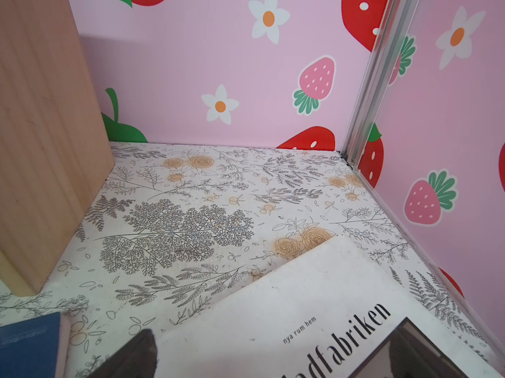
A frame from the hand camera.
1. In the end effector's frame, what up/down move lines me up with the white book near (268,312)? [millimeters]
down: 48
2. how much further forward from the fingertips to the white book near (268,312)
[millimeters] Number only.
56
